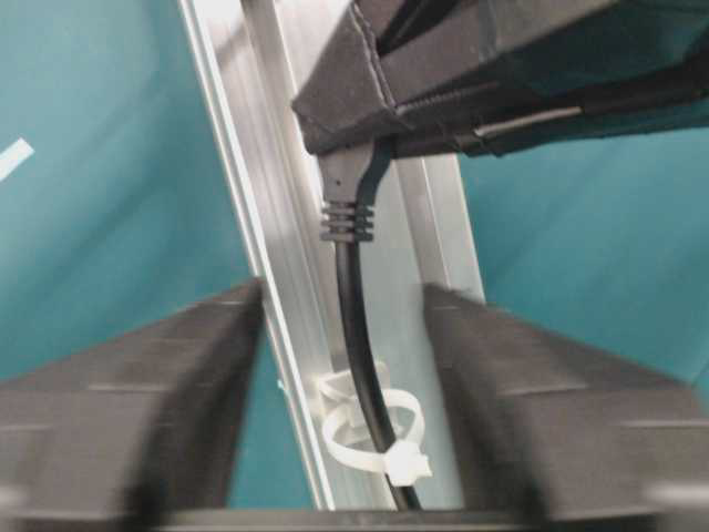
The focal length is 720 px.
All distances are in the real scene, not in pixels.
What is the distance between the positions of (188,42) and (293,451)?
126 millimetres

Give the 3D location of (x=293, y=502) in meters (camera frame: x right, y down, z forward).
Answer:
(-0.018, 0.072, 0.230)

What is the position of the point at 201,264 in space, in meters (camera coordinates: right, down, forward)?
(-0.043, -0.003, 0.209)

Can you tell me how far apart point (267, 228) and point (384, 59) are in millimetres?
72

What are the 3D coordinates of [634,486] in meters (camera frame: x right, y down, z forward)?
(0.031, 0.023, 0.079)

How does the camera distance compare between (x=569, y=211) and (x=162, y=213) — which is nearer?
(x=162, y=213)

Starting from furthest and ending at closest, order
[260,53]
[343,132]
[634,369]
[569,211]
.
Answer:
[569,211]
[260,53]
[343,132]
[634,369]

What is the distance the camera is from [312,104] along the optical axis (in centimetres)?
14.2

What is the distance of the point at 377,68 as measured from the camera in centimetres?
12.1

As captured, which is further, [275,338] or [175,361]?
[275,338]

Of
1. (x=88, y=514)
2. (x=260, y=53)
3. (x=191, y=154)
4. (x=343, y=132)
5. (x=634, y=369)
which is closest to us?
(x=88, y=514)

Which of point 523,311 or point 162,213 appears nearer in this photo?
point 162,213

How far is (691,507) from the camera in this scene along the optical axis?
0.079m

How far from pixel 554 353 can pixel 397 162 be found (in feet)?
0.313

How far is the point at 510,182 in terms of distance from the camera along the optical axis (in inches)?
9.31

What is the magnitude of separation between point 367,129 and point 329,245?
6.2cm

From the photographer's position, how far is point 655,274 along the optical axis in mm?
260

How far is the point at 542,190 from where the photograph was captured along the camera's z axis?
0.241m

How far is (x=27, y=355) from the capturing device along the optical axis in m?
0.198

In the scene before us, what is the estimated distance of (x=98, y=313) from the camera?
202 mm

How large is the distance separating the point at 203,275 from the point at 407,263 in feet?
0.196

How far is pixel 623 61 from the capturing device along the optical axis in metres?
0.097
